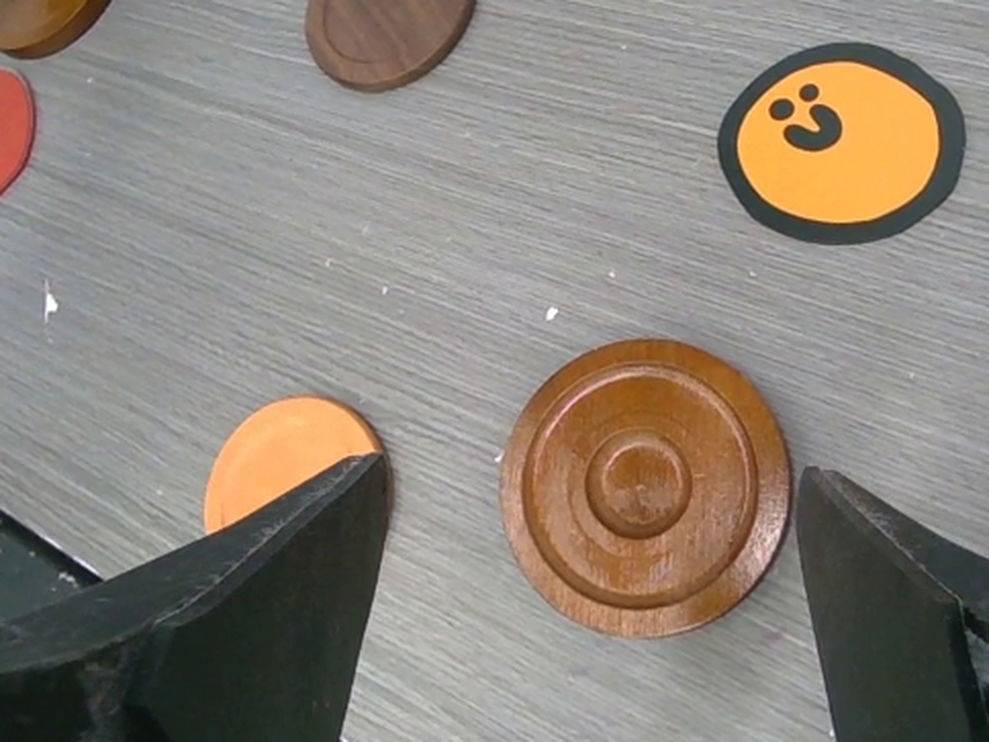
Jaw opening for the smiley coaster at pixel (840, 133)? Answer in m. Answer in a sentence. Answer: The width of the smiley coaster at pixel (840, 133) is 0.090 m.
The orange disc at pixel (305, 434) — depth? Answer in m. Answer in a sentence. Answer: The camera is separated from the orange disc at pixel (305, 434) by 0.377 m.
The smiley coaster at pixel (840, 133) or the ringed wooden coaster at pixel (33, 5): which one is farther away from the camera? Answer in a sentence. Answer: Out of the smiley coaster at pixel (840, 133) and the ringed wooden coaster at pixel (33, 5), the one further from the camera is the ringed wooden coaster.
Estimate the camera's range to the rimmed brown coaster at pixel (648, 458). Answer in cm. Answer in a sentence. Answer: The rimmed brown coaster at pixel (648, 458) appears at a camera distance of 32.8 cm.
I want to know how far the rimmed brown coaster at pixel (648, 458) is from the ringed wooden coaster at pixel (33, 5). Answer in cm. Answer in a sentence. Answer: The vector from the rimmed brown coaster at pixel (648, 458) to the ringed wooden coaster at pixel (33, 5) has a length of 44.2 cm.
